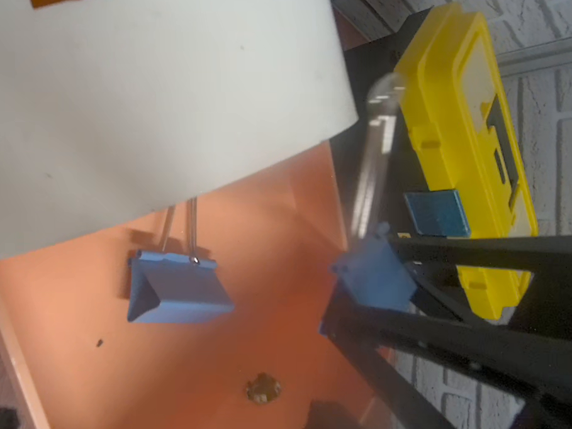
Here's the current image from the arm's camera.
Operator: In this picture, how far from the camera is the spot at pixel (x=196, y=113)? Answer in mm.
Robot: 117 millimetres
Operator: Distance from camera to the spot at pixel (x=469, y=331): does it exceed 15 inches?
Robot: nope
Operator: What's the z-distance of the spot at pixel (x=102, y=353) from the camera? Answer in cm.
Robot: 16.9 centimetres
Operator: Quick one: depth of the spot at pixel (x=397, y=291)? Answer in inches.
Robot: 8.2 inches
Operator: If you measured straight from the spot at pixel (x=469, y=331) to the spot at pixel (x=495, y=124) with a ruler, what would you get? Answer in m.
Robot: 0.497 metres
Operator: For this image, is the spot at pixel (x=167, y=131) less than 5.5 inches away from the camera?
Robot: yep
